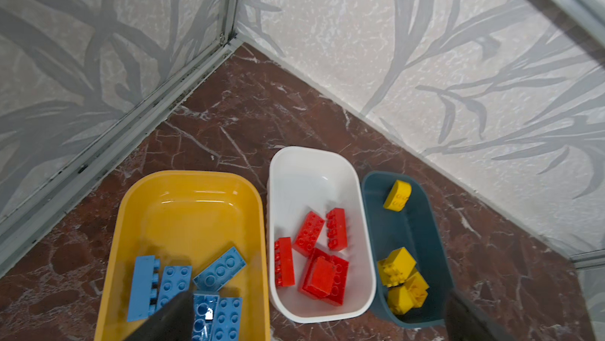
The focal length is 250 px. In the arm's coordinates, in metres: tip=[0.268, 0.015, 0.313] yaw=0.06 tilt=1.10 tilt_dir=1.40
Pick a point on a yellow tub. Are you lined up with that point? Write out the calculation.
Yellow tub: at (186, 214)
Spot straight below the gripper: (220, 331)
Error right in the picture ≈ -0.072 m
Error up in the picture ≈ 0.137 m
Picture right, in the arm's axes = (cos(yaw), sin(yaw)) = (cos(0.06), sin(0.06)) = (0.998, 0.060)
Picture up, in the arm's axes = (-sin(yaw), cos(yaw)) = (-0.060, 0.998)
Move = error right · picture right + error up · picture up = -0.072 · (0.998, 0.060) + 0.137 · (-0.060, 0.998) = (-0.080, 0.132) m
Goal = tip + move = (0.268, 0.015) + (-0.080, 0.132) = (0.188, 0.147) m
Distance to move = √((-0.080)² + 0.132²) = 0.154 m
Lined up (within 0.02 m)? 0.154 ≥ 0.02, so no
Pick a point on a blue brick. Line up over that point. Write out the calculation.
Blue brick: at (143, 292)
Spot straight below the gripper: (220, 331)
Error right in the picture ≈ -0.092 m
Error up in the picture ≈ 0.036 m
Picture right, in the arm's axes = (cos(yaw), sin(yaw)) = (cos(0.06), sin(0.06)) = (0.998, 0.060)
Picture up, in the arm's axes = (-sin(yaw), cos(yaw)) = (-0.060, 0.998)
Move = error right · picture right + error up · picture up = -0.092 · (0.998, 0.060) + 0.036 · (-0.060, 0.998) = (-0.094, 0.030) m
Goal = tip + move = (0.268, 0.015) + (-0.094, 0.030) = (0.174, 0.045) m
Distance to move = √((-0.094)² + 0.030²) = 0.099 m
Lined up already (within 0.02 m)? 0.099 ≥ 0.02, so no
